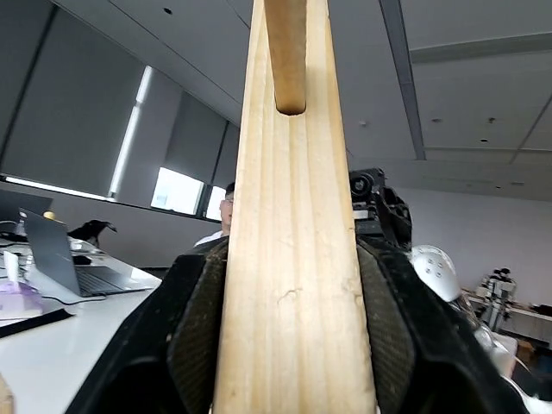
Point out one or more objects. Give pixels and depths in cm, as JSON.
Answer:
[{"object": "crossbar", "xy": [286, 53], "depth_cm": 7.8}, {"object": "stool leg", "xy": [293, 216], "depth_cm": 8.3}]

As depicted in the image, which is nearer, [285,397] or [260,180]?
[285,397]

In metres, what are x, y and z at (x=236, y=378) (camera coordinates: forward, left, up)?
(0.065, 0.012, -0.038)

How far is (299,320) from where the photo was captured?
0.232 feet

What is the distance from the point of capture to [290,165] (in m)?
0.090

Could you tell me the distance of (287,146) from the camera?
3.62 inches

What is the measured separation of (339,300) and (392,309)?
17 millimetres

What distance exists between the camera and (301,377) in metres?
0.065

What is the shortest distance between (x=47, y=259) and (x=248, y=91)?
106.9 cm

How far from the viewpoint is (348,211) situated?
3.40 inches

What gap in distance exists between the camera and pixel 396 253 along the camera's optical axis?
0.239 feet

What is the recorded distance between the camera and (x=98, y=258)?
4.010 feet

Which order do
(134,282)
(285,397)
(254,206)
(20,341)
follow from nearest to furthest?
1. (285,397)
2. (254,206)
3. (20,341)
4. (134,282)

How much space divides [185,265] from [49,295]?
0.956 metres

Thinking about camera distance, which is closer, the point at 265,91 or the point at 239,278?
the point at 239,278

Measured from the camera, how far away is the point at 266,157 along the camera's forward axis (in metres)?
0.092

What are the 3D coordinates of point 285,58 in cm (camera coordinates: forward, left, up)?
(8.0, 0.0, 5.1)

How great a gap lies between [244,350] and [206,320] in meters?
0.013
